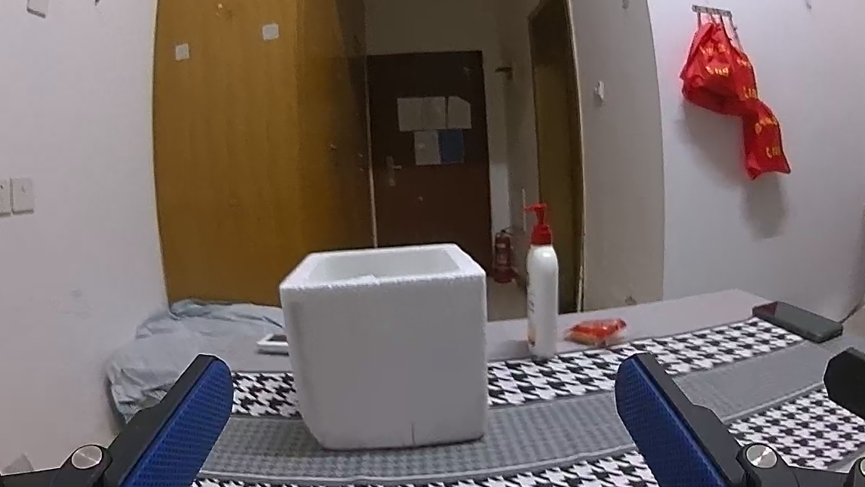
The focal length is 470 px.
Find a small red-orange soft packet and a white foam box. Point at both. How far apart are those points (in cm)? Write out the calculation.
Small red-orange soft packet: at (598, 331), depth ≈ 59.4 cm
White foam box: at (385, 346), depth ≈ 37.4 cm
Gap in the image plane ≈ 27.6 cm
Depth gap = 59.4 - 37.4 = 22.0 cm
Straight-line distance = √(gap in the image plane² + depth gap²) = √(27.6² + 22.0²) = 35.3 cm
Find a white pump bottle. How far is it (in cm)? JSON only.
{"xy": [541, 285], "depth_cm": 56.4}
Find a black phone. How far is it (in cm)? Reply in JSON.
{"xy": [800, 321], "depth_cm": 50.9}
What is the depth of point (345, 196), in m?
2.550
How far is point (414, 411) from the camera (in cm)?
38.4
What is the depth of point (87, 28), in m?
1.046
